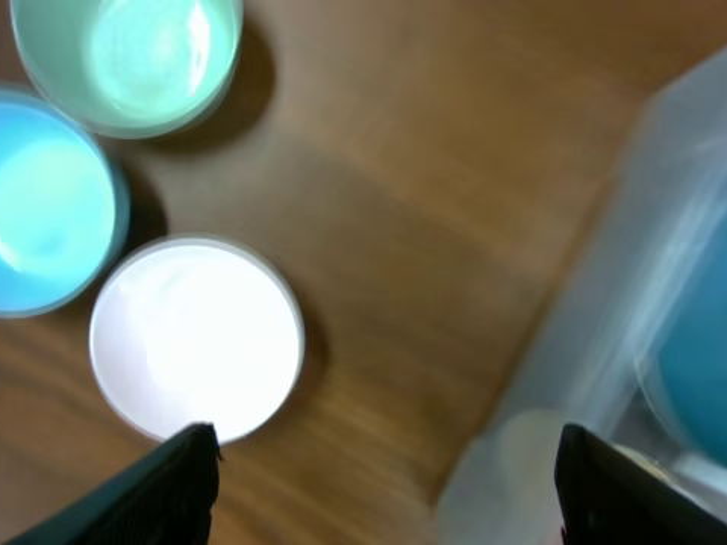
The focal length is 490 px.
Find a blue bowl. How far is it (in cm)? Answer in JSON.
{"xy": [17, 203], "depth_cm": 30.4}
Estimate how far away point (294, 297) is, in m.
0.322
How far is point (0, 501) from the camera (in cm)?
32.3
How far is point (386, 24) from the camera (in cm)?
31.5
